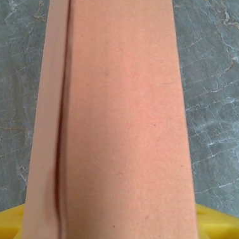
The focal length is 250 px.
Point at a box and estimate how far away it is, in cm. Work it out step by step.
Location: (116, 124)
Edge pixels: (35, 117), (185, 117)
Size in the image = 185 - 35 = 150 px
Physical size ≈ 4.0 cm
Depth = focal length * physical size / size in the image = 250 * 4.0 / 150 = 6.7 cm
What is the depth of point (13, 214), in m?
0.08
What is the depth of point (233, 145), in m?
0.16
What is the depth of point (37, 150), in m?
0.06
